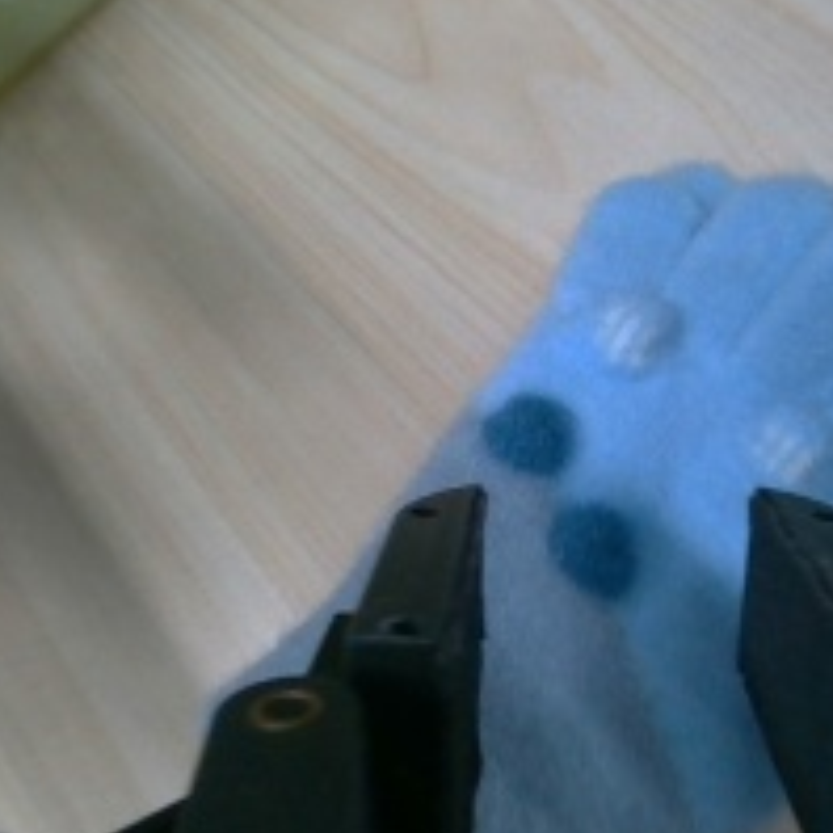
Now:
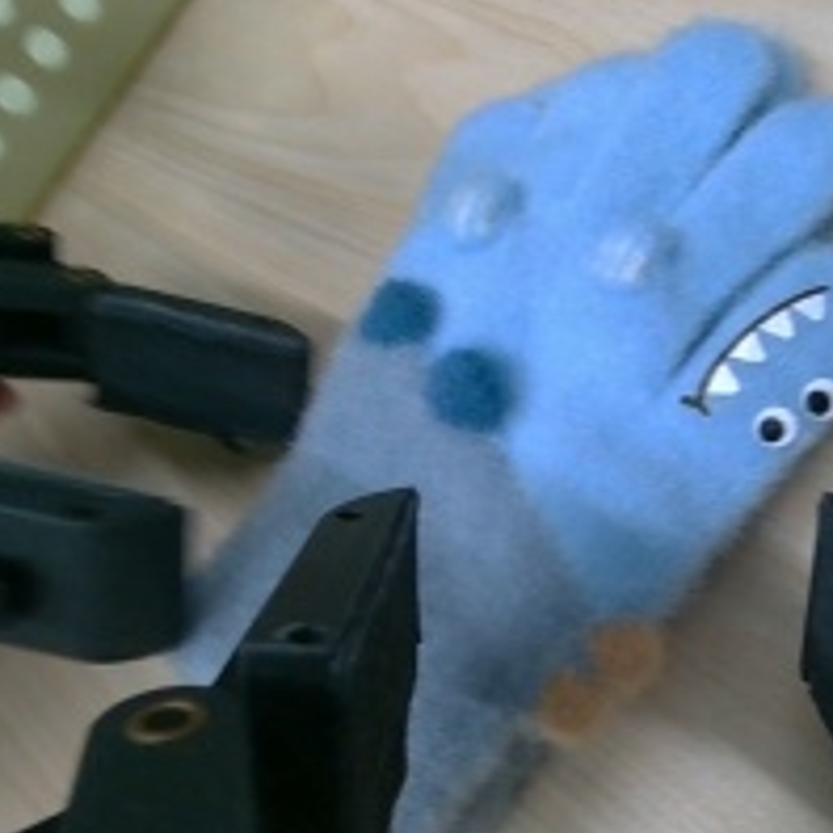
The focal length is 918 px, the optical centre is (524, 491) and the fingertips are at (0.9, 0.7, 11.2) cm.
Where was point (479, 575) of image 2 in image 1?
[576, 748]
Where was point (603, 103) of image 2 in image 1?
[782, 245]
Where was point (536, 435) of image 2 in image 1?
[658, 611]
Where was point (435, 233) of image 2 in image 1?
[580, 342]
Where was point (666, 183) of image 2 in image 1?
out of view
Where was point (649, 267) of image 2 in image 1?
[812, 472]
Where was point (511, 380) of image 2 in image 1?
[645, 550]
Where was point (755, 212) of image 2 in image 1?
out of view
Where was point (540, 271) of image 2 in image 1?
[693, 431]
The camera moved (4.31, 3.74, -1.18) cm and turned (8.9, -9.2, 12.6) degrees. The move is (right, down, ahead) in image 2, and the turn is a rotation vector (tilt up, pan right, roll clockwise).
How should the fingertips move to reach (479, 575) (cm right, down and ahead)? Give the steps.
In image 1: (576, 748)
Lens distortion: small
With the camera's turn undone = (576, 748) rotated by (-8.9, 9.2, -12.6) degrees = (810, 883)
Disparity in x = 810 - 479 = 331 px
Pixels from centre = 810 - 524 = 286 px
Depth = (focal length * move right - pixels from centre * move ahead) / disparity = (918 * 4.31 - 286 * (-1.18)) / 331 = (3956.58 - (-337.48)) / 331 = 4294.06 / 331 = 13.0 cm
Right of the camera = (x - centre x) * depth / focal length = (479 - 524) * 13.0 / 918 = -0.6 cm
Down from the camera = (y - centre y) * depth / focal length = (575 - 491) * 13.0 / 918 = 1.2 cm
Offset = (right, down, depth) - fingertips = (-0.6, 1.2, 13.0) - (0.9, 0.7, 11.2) = (-1.5, 0.5, 1.8) cm
If I closed now, would that point be between the fingertips? no
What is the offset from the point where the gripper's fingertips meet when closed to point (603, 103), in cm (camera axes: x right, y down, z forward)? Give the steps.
In image 1: (782, 245)
Lens distortion: small
With the camera's turn undone = (782, 245) rotated by (-8.9, 9.2, -12.6) degrees = (890, 316)
Disparity in x = 890 - 603 = 287 px
Pixels from centre = 890 - 524 = 366 px
Depth = (focal length * move right - pixels from centre * move ahead) / disparity = (918 * 4.31 - 366 * (-1.18)) / 287 = (3956.58 - (-431.88)) / 287 = 4388.46 / 287 = 15.3 cm
Right of the camera = (x - centre x) * depth / focal length = (603 - 524) * 15.3 / 918 = 1.3 cm
Down from the camera = (y - centre y) * depth / focal length = (103 - 491) * 15.3 / 918 = -6.5 cm
Offset = (right, down, depth) - fingertips = (1.3, -6.5, 15.3) - (0.9, 0.7, 11.2) = (0.4, -7.2, 4.1) cm
If I closed now, would that point be between the fingertips? no
